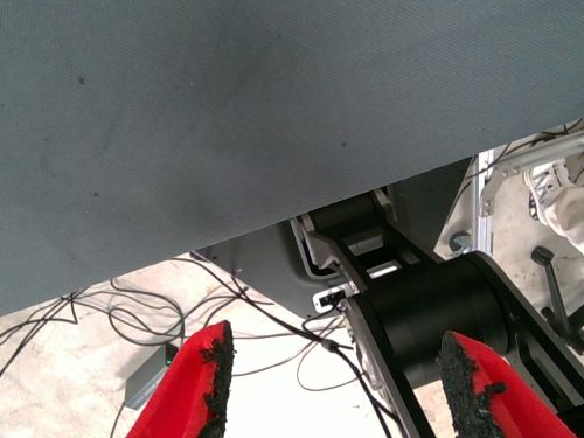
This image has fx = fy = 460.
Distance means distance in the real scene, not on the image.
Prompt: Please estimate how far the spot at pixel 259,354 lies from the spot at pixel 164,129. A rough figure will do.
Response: roughly 4ft

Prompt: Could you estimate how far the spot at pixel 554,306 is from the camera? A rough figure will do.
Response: roughly 5ft

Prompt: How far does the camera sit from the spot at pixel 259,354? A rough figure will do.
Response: roughly 5ft

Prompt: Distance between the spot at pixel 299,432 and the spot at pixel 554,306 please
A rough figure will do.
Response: roughly 3ft

